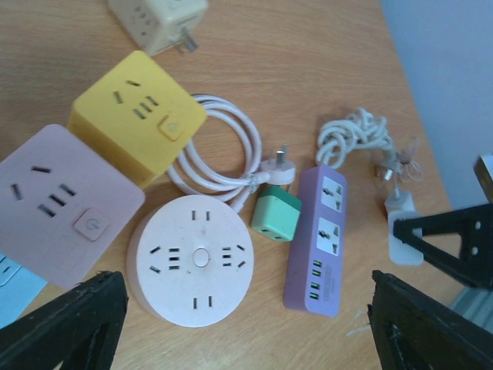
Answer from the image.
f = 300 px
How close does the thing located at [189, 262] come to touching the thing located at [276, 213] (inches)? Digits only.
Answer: 1.0
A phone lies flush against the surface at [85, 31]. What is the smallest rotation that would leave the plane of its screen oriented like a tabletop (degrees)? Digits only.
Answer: 0
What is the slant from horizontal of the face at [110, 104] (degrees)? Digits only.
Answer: 1
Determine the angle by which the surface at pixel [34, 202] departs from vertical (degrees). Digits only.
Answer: 90
